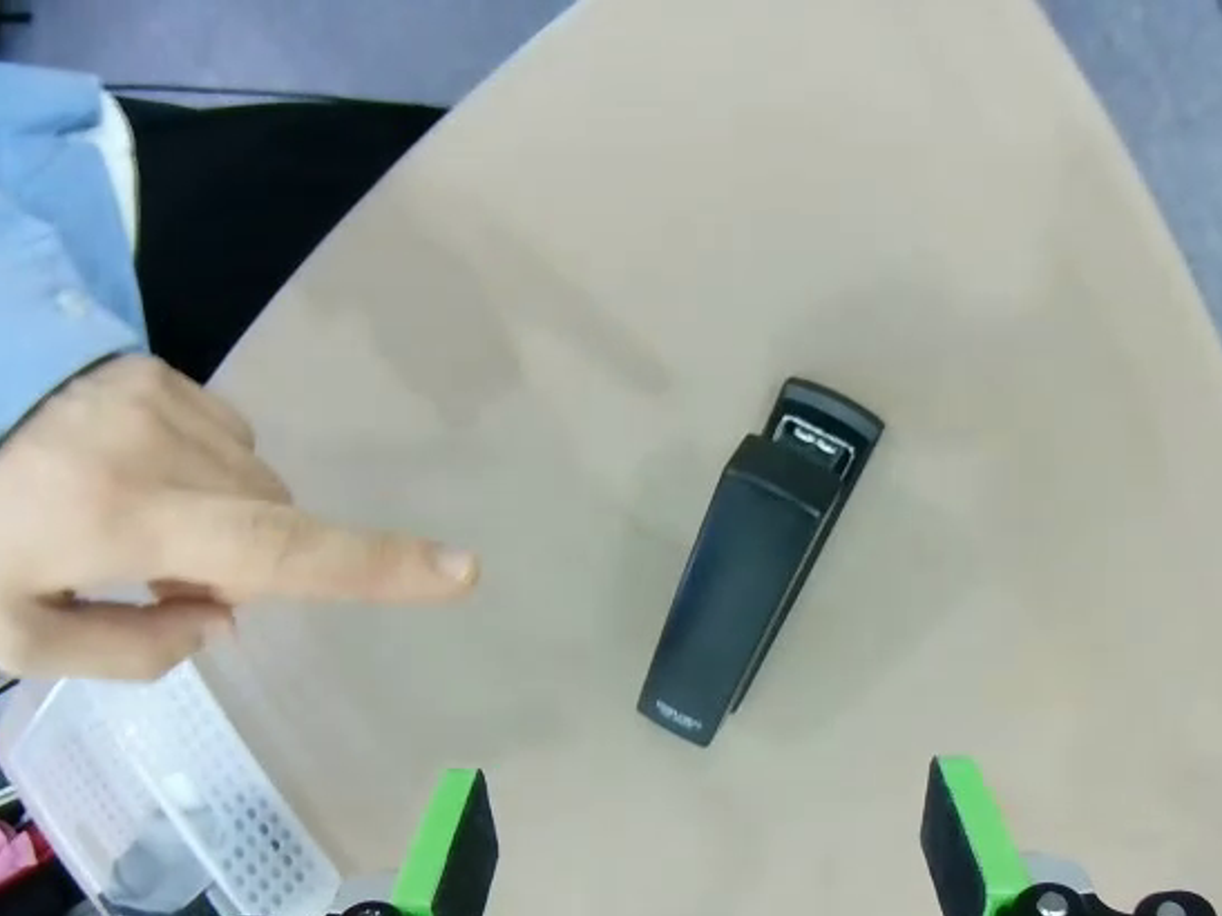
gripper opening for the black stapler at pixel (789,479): 3.0cm
